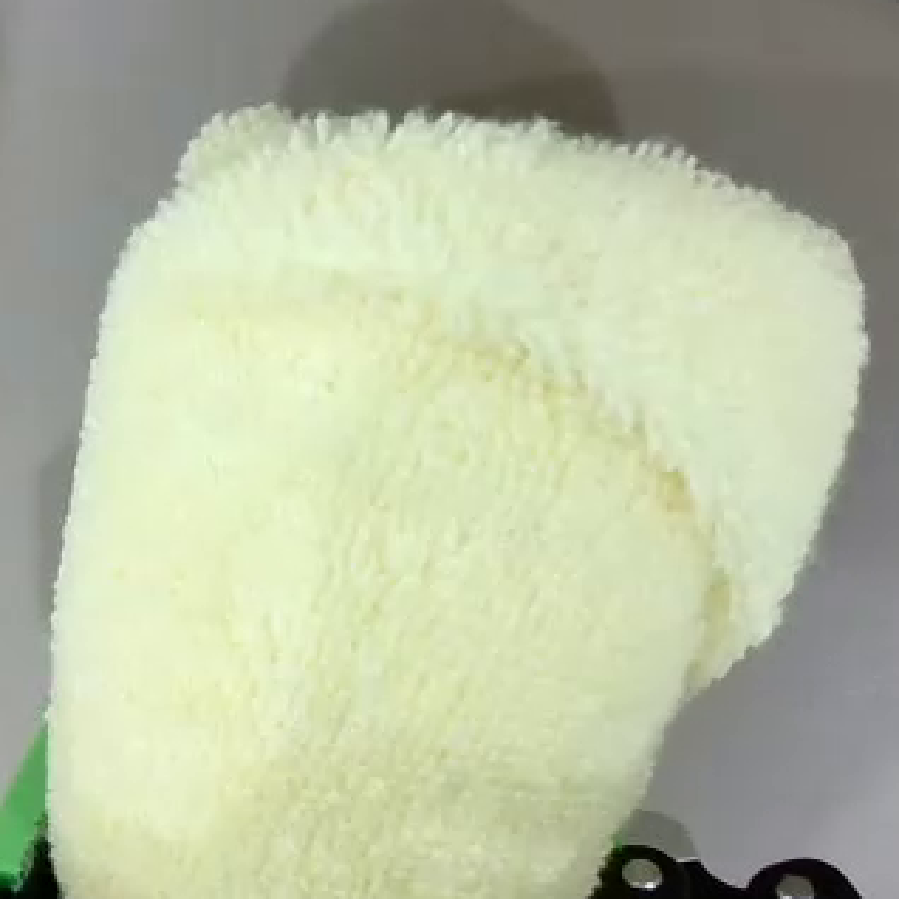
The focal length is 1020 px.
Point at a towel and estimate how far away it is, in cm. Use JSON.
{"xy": [467, 425], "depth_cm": 7.6}
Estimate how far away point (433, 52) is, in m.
0.127
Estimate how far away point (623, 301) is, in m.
0.075
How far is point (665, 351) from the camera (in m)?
0.076
